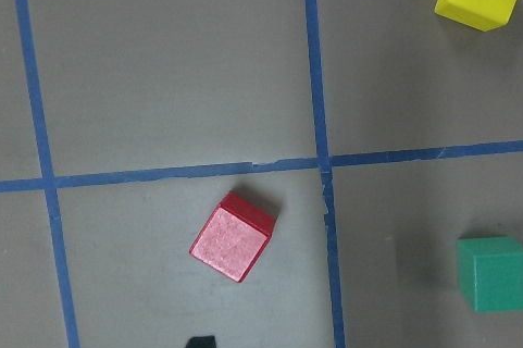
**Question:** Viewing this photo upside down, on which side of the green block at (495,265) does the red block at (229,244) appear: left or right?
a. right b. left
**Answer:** a. right

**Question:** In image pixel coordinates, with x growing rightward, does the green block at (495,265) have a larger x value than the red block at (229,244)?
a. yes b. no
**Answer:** a. yes

